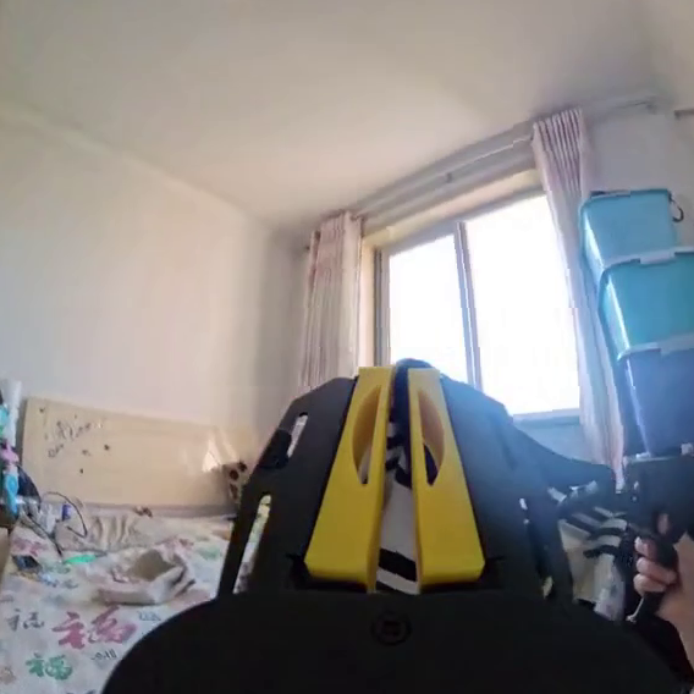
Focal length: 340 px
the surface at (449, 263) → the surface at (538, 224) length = 71 cm.
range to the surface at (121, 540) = 118 cm.
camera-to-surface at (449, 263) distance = 243 cm.
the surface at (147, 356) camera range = 217 cm.
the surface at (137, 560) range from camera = 87 cm.
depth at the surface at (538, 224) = 196 cm.
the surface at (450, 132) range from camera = 205 cm.
